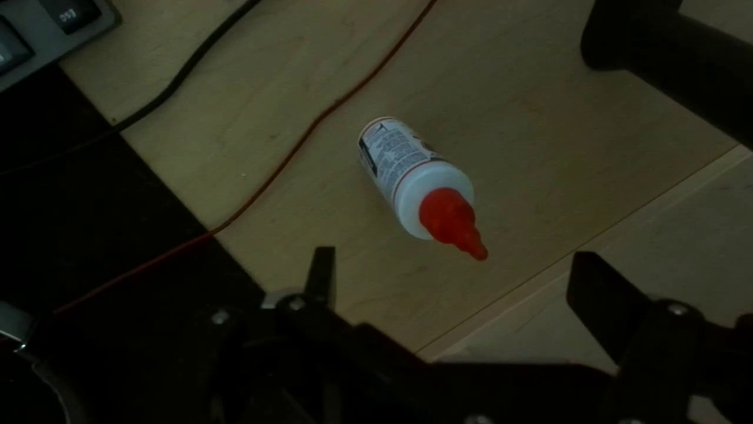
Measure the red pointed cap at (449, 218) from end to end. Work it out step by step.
Actual size ≈ 4.0 cm
Opposite edges: (428, 194), (485, 259)
Apparent size = √((485 - 428)² + (259 - 194)²) = 86 px
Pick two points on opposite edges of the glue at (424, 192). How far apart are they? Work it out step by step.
Actual size ≈ 3.7 cm
Opposite edges: (400, 222), (449, 163)
Apparent size = √((449 - 400)² + (222 - 163)²) = 77 px
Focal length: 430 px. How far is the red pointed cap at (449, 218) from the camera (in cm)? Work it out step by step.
Distance = focal length · actual size / apparent size = 430 · 4.0 / 86 = 20.0 cm
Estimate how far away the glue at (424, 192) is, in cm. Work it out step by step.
Distance = focal length · actual size / apparent size = 430 · 3.7 / 77 = 20.7 cm
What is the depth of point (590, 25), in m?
0.294
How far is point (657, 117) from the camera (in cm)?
34.6
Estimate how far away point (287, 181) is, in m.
0.295
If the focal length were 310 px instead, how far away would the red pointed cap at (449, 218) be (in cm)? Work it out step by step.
Distance = focal length · actual size / apparent size = 310 · 4.0 / 86 = 14.4 cm
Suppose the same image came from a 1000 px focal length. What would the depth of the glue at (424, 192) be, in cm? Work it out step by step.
Distance = focal length · actual size / apparent size = 1000 · 3.7 / 77 = 48.1 cm
